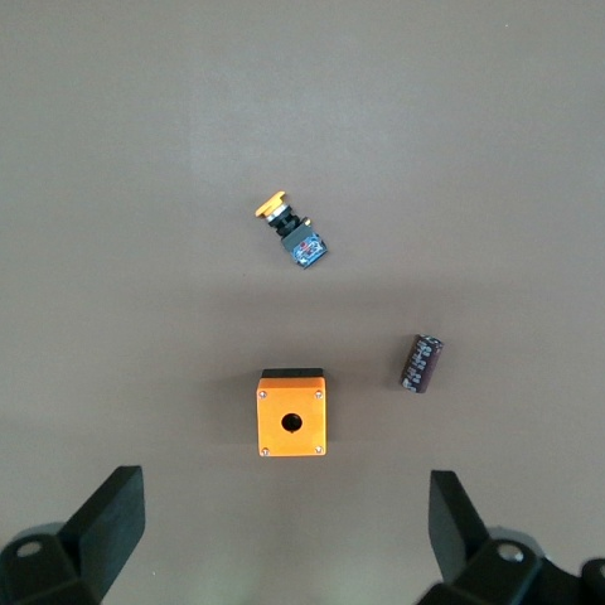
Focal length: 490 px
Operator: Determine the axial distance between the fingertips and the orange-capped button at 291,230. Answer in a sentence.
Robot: The orange-capped button at 291,230 lies ahead of the gripper tips, along the gripper axis, by 0.361 m.
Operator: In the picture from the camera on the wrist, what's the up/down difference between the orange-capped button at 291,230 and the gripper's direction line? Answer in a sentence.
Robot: In the eye-in-hand camera, the up/down gap between the gripper's aim and the orange-capped button at 291,230 is 0.097 m up.
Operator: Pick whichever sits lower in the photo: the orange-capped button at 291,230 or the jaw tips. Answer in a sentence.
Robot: The jaw tips are lower in the photo.
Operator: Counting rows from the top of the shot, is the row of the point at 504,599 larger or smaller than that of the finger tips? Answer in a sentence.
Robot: The row number is larger for the point at 504,599.
